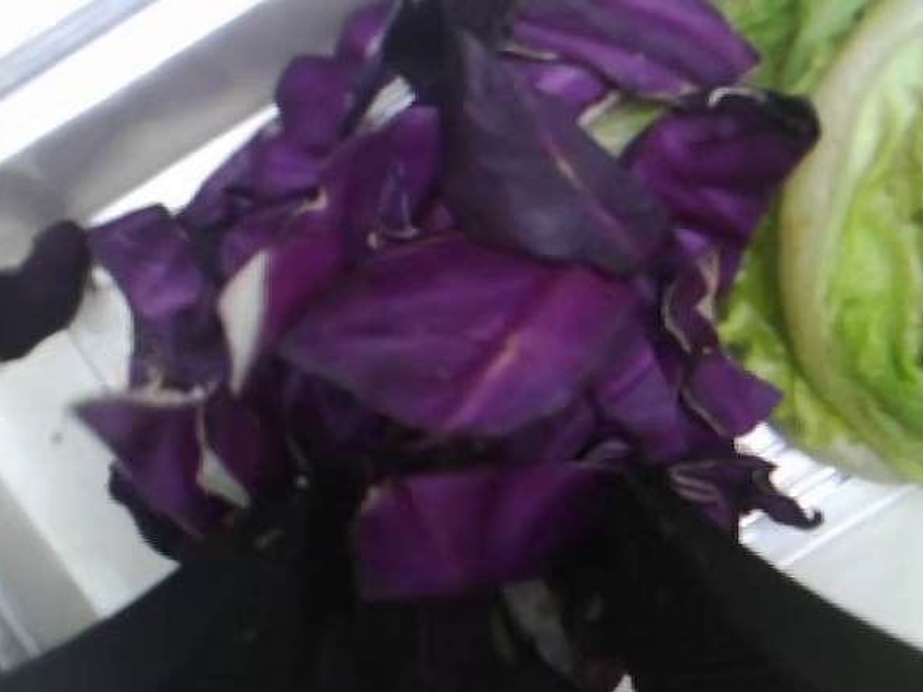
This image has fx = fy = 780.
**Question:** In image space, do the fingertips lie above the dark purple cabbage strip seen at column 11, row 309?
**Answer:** No.

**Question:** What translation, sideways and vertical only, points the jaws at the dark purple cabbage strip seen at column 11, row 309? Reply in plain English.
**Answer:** 0.067 meters to the left and 0.033 meters up to line up with the dark purple cabbage strip seen at column 11, row 309.

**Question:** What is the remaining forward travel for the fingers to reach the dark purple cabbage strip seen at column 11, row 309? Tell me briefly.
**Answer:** 0.006 meters or so.

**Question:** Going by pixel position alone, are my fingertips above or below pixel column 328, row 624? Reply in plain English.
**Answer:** In the image, the fingertips are above pixel column 328, row 624.

